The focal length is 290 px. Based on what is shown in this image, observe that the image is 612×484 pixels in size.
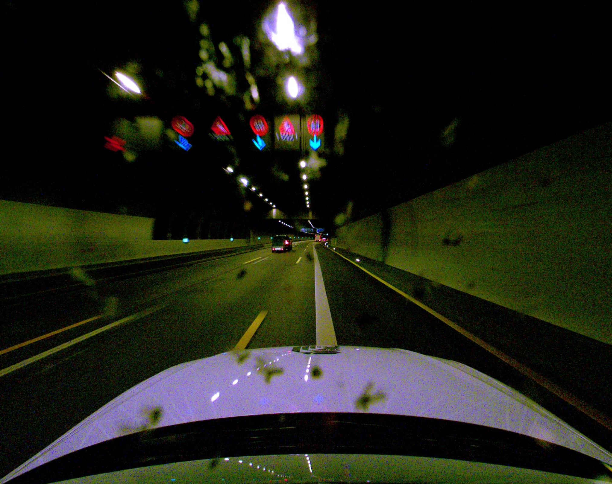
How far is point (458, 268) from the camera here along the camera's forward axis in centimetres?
826

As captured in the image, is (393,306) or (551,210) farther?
(393,306)

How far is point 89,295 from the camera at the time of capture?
27.0 feet

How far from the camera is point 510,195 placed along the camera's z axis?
599cm

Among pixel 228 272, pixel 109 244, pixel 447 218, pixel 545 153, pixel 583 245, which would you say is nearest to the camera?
pixel 583 245

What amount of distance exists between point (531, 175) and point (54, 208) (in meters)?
18.6

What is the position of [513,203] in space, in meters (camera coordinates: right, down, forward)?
(4.31, -0.78, 5.96)

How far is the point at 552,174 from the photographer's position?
4.87 m

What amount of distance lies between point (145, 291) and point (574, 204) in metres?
10.2

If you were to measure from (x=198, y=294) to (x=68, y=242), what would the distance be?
11.7 m

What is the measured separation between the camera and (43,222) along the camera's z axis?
13910 millimetres

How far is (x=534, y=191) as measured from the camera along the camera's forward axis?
5331 mm

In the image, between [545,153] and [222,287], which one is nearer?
[545,153]

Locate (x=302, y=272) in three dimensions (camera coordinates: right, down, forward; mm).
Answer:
(-156, 1370, 13253)

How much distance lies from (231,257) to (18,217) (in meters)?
12.9

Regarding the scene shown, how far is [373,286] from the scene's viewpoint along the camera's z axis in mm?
9403

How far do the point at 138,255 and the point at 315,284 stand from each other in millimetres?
16542

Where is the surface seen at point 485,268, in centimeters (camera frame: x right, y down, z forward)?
(433, 63, 696)

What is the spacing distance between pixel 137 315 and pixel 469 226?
27.0 feet

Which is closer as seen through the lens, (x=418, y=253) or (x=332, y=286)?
(x=332, y=286)

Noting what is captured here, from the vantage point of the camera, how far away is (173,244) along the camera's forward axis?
2654cm

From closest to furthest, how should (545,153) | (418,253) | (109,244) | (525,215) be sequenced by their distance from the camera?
(545,153)
(525,215)
(418,253)
(109,244)

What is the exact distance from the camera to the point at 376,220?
741 inches
